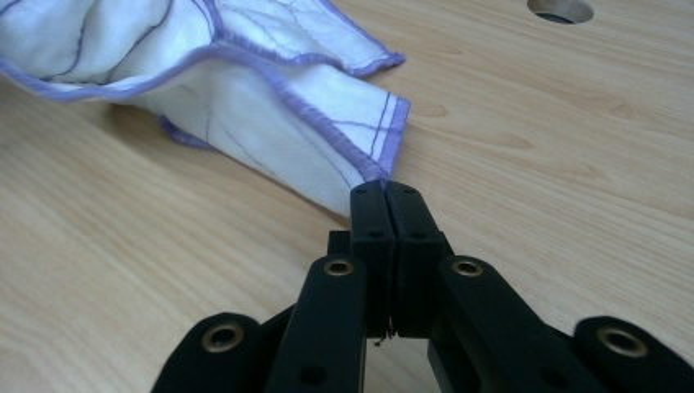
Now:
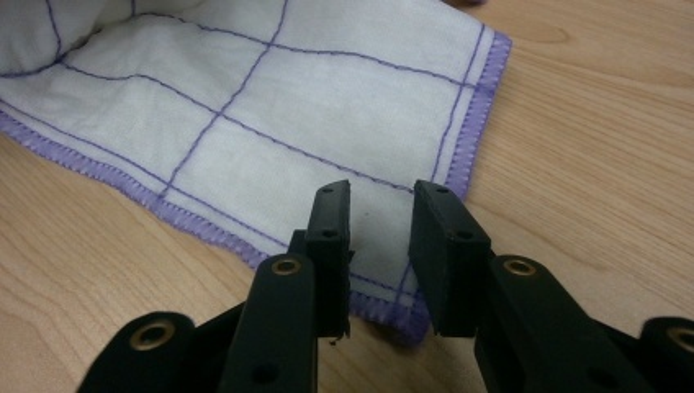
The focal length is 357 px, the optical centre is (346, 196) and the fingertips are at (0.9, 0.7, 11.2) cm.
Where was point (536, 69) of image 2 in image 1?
[421, 136]
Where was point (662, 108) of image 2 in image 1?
[504, 163]
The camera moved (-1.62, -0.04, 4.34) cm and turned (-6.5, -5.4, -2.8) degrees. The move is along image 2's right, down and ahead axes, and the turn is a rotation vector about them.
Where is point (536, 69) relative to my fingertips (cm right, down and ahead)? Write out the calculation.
Match in image 1: (421, 136)
Lens distortion: small
Without the rotation = (421, 136) rotated by (6.5, 5.4, 2.8) degrees = (463, 96)
Parallax in x = 463 − 536 = -73 px
Pixels from centre = 463 − 346 = 117 px
Depth = (focal length × move right − pixels from centre × move ahead) / parallax = (357 × (-1.62) − 117 × 4.34) / (-73) = (-578.34 − 507.78) / (-73) = -1086.12 / (-73) = 14.9 cm
Right of the camera = (x − centre x) × depth / focal length = (536 − 346) × 14.9 / 357 = 7.9 cm
Down from the camera = (y − centre y) × depth / focal length = (69 − 196) × 14.9 / 357 = -5.3 cm
Offset = (right, down, depth) − fingertips = (7.9, -5.3, 14.9) − (0.9, 0.7, 11.2) = (7.0, -6.0, 3.7) cm
Between the fingers? no
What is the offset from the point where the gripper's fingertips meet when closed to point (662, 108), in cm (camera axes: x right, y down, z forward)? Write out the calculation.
Match in image 1: (504, 163)
Lens distortion: small
Without the rotation = (504, 163) rotated by (6.5, 5.4, 2.8) degrees = (552, 128)
Parallax in x = 552 − 662 = -110 px
Pixels from centre = 552 − 346 = 206 px
Depth = (focal length × move right − pixels from centre × move ahead) / parallax = (357 × (-1.62) − 206 × 4.34) / (-110) = (-578.34 − 894.04) / (-110) = -1472.38 / (-110) = 13.4 cm
Right of the camera = (x − centre x) × depth / focal length = (662 − 346) × 13.4 / 357 = 11.9 cm
Down from the camera = (y − centre y) × depth / focal length = (108 − 196) × 13.4 / 357 = -3.3 cm
Offset = (right, down, depth) − fingertips = (11.9, -3.3, 13.4) − (0.9, 0.7, 11.2) = (11.0, -4.0, 2.2) cm
Between the fingers? no
